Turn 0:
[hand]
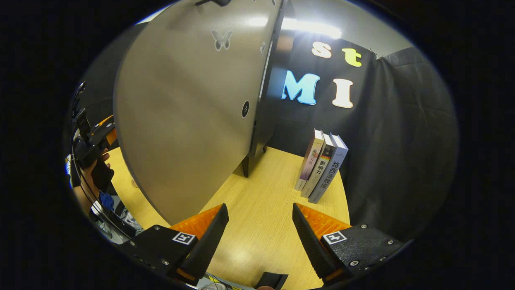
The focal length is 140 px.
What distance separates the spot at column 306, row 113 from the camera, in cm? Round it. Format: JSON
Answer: {"answer_cm": 84}
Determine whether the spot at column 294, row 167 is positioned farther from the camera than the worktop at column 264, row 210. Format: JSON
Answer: {"answer": true}
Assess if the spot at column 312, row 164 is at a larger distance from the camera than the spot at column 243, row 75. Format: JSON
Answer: {"answer": true}
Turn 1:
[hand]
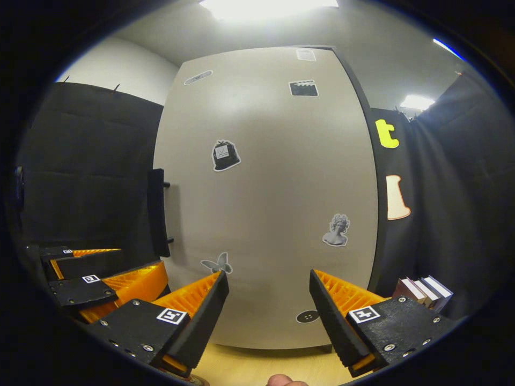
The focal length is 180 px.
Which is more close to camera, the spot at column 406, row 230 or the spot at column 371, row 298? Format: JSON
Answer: {"answer": "spot at column 371, row 298"}
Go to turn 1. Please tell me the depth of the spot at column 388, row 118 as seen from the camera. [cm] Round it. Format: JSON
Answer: {"answer_cm": 91}
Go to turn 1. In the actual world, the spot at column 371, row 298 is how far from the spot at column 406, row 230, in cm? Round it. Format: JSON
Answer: {"answer_cm": 92}
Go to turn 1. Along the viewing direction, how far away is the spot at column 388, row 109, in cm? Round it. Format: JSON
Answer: {"answer_cm": 96}
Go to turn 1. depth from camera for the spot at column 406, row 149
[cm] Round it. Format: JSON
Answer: {"answer_cm": 78}
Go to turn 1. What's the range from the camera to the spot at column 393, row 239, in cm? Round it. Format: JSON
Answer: {"answer_cm": 65}
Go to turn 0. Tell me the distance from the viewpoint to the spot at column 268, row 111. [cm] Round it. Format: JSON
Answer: {"answer_cm": 45}
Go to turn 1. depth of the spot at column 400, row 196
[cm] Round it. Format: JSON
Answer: {"answer_cm": 71}
